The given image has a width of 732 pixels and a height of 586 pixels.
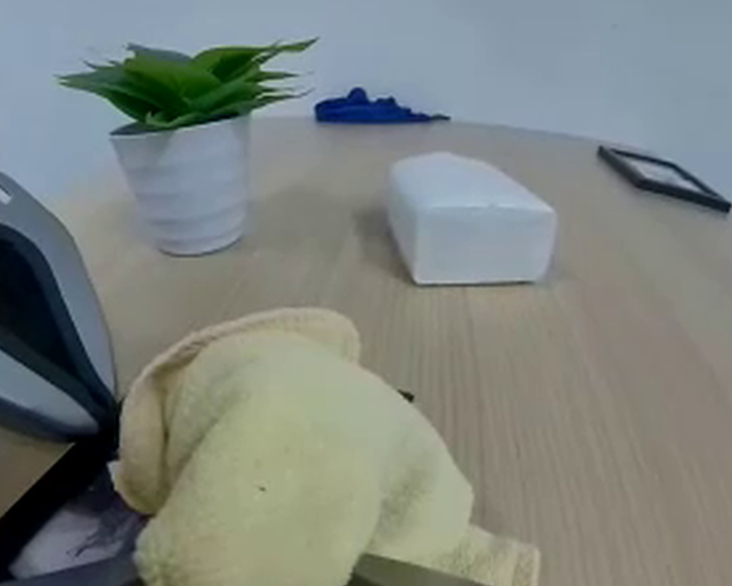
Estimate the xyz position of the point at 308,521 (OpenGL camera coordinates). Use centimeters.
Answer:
(-1.0, -4.5, -7.2)

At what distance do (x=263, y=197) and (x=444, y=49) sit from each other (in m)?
0.643

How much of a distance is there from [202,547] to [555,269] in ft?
1.012

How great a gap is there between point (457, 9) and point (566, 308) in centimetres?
78.5

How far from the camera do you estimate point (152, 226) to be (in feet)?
0.914

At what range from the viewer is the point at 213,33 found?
803mm

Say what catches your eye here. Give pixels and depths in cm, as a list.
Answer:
- cloth (271, 465): 7.1 cm

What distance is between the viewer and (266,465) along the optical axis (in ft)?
0.231

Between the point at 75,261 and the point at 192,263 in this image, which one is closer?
the point at 75,261

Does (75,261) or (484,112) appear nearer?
(75,261)

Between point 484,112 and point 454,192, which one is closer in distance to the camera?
point 454,192

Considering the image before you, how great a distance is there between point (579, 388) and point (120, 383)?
9.22 inches

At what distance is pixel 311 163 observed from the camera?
1.752 feet

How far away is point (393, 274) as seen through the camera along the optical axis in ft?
0.926

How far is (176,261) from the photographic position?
0.288 metres

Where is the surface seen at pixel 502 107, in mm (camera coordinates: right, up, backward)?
(306, 403, -871)

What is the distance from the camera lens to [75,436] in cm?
11.0

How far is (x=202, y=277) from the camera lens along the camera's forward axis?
0.882 ft
